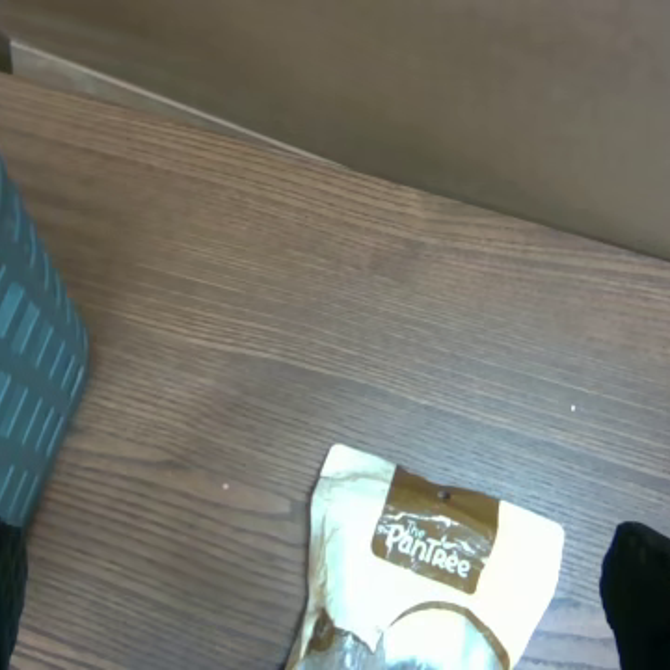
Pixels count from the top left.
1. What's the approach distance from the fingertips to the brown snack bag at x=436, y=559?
19.2 centimeters
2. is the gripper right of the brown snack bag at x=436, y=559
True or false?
false
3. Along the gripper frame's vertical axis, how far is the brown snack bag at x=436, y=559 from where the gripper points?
down: 20.3 centimeters
